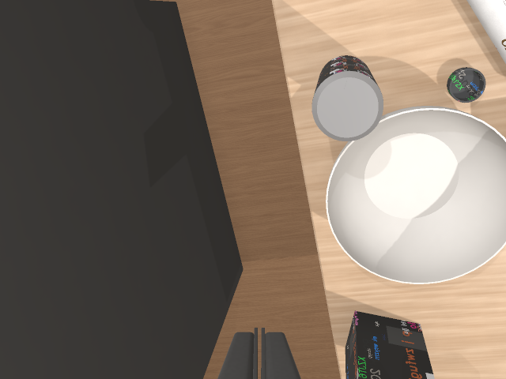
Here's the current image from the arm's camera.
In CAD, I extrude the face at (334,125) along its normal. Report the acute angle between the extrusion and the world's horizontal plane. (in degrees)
About 90°
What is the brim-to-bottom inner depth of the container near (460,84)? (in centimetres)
About 1.2 centimetres
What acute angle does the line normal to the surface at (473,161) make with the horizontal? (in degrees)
About 46°
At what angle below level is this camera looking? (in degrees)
About 66°
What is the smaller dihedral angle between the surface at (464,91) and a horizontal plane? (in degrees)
About 0°
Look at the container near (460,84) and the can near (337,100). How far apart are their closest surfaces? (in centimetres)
About 7.2 centimetres
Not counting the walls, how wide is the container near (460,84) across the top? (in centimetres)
About 2.9 centimetres
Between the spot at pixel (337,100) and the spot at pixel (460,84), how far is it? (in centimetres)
About 17.6 centimetres
